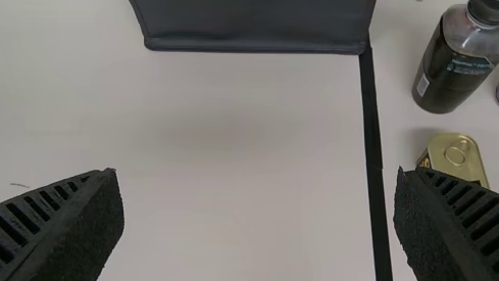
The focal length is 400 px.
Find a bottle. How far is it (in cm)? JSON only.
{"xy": [468, 42], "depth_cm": 39.5}
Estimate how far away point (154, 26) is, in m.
0.51
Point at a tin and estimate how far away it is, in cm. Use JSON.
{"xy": [451, 153], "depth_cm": 43.2}
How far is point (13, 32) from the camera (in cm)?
55.0
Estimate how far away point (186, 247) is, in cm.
43.1
